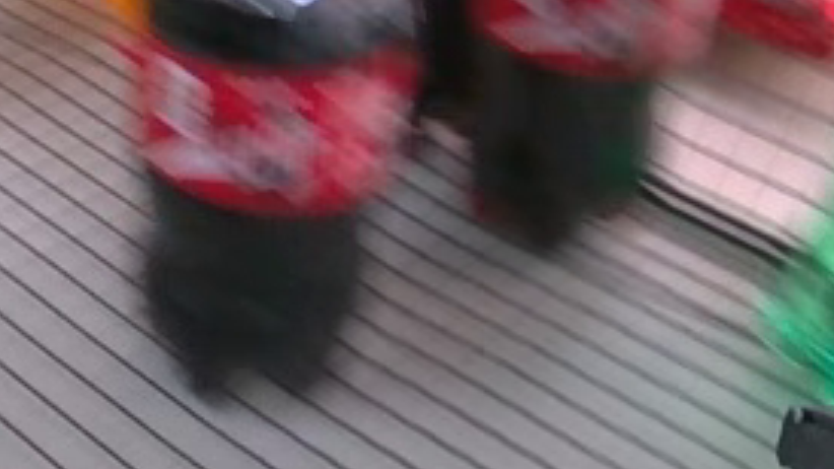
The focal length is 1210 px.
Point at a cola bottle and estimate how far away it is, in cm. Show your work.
Pixel: (272, 62)
Endpoints: (135, 50), (409, 50)
Span in the image = 409 - 135 = 274 px
Real span ~ 6.2 cm
Distance from the camera = focal length * real span / span in the image = 1210 * 6.2 / 274 = 27.4 cm
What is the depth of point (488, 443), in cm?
32.3
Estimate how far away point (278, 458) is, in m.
0.313
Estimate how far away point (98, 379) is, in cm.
33.0
